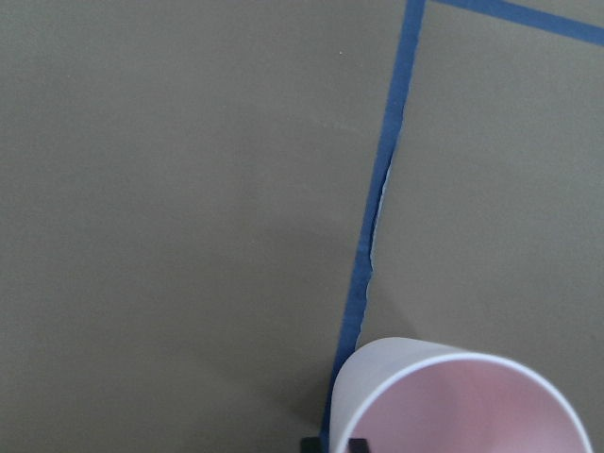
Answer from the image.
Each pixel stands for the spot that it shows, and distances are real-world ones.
[request] I want to know how far point (226,68) is from point (80,201).
[reply] 9.3 cm
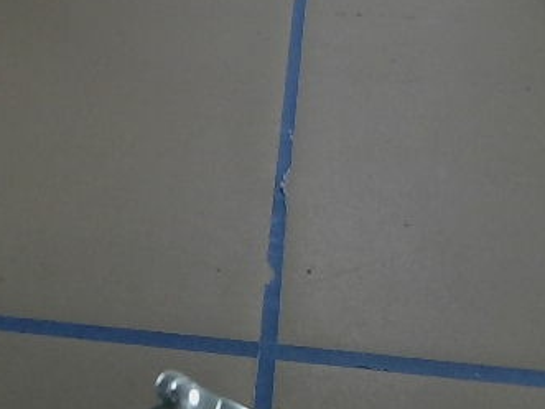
[request] I want to know how far point (428,230) is from point (539,162).
[reply] 10.3 cm
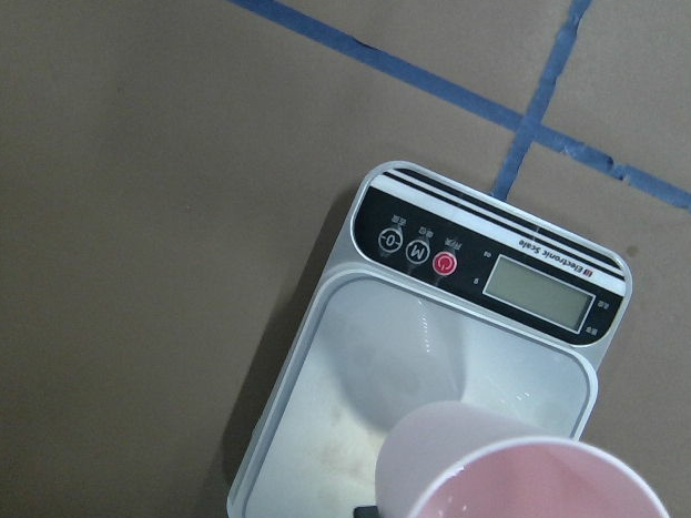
[request] I want to know how far point (175,495) is from point (283,22).
[reply] 25.4 cm
